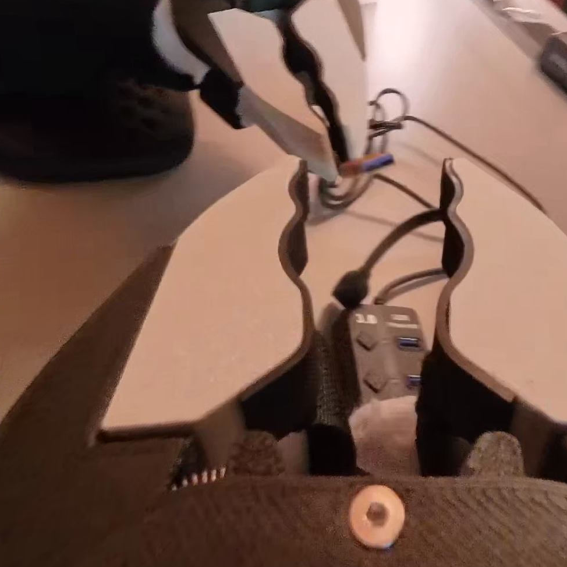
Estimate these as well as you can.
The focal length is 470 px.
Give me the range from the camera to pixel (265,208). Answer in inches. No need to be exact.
The camera is 4 in from pixel (265,208).
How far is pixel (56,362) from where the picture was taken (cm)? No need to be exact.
It's roughly 8 cm from the lens.
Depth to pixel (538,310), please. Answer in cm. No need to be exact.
7 cm from the camera.
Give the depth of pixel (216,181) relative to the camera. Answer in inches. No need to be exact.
Close to 13 in.
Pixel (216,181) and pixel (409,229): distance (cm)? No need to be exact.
roughly 14 cm
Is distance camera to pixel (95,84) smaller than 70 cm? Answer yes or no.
Yes
